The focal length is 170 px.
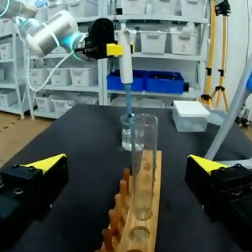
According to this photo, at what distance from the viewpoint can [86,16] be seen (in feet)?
5.313

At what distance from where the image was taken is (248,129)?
6.622ft

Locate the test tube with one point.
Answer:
(142, 152)

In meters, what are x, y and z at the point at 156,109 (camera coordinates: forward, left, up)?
(0.708, -0.129, 0.070)

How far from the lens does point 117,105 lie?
2.108m

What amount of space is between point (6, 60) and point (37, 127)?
1154mm

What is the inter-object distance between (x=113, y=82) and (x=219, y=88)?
1.260m

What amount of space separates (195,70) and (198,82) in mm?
184

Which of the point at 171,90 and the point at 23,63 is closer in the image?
the point at 171,90

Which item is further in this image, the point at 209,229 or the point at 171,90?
the point at 171,90

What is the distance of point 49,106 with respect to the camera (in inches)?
88.63

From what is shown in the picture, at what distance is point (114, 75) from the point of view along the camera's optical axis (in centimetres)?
207.0

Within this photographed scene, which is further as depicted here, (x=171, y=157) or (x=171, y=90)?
(x=171, y=90)

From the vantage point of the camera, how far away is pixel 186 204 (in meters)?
0.275

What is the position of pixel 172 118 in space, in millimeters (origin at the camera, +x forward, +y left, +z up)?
(609, -174, 24)

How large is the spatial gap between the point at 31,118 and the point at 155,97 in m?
1.924

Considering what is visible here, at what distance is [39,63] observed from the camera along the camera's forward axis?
2.371m

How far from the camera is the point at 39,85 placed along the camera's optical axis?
2.043 metres
